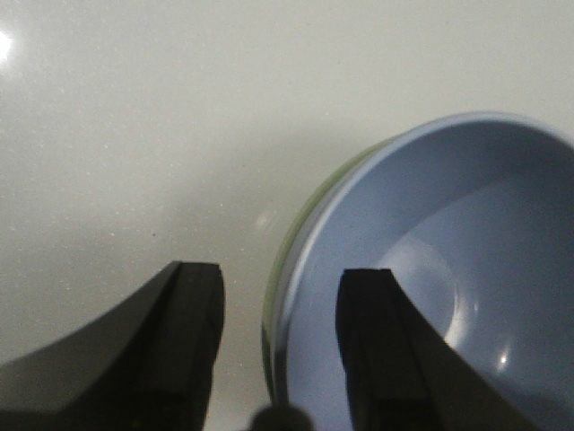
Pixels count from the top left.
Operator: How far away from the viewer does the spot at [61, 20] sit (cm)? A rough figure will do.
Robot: Depth: 18cm.
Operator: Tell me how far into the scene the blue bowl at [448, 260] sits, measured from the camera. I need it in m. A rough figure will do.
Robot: Its depth is about 0.18m.
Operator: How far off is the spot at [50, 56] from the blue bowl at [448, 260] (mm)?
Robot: Around 184mm, point to point.
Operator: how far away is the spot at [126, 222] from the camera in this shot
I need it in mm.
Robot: I'd estimate 185mm.
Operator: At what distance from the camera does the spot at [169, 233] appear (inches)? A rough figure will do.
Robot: Looks like 7in.
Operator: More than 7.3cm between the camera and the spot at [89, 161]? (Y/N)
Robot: Y.
